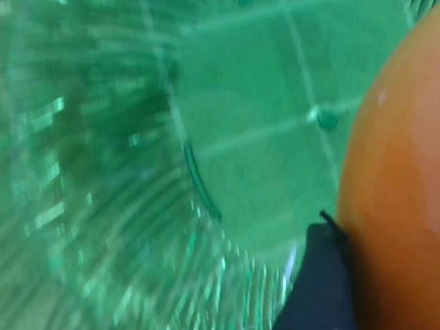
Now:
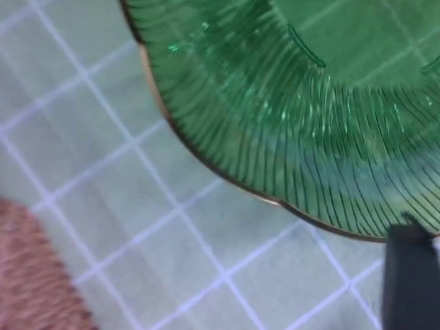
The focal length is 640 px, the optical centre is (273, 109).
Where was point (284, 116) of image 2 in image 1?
[131, 288]
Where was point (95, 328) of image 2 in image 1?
out of view
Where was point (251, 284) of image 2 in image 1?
out of view
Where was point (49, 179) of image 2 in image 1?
out of view
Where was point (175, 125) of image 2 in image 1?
out of view
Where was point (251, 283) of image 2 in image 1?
out of view
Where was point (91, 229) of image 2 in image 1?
out of view
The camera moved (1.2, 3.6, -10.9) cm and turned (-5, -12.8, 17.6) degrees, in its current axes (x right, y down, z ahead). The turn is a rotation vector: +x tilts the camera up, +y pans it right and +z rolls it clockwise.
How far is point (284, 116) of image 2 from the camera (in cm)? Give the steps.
In image 1: (131, 288)
Lens distortion: small
Corrected for the turn = (131, 288) rotated by (5, 12.8, -17.6) degrees = (325, 239)
Shift in y = 239 - 116 = 123 px
Pixels from centre = 239 - 109 = 130 px
Depth = (focal length · move down - pixels from centre · move ahead) / shift = (640 · 3.6 - 130 · (-10.9)) / 123 = (2304 - (-1417)) / 123 = 3721 / 123 = 30.3 cm
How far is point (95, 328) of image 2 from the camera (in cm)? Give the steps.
In image 1: out of view, so can't triangulate
Depth by eye ≈ 29.9 cm
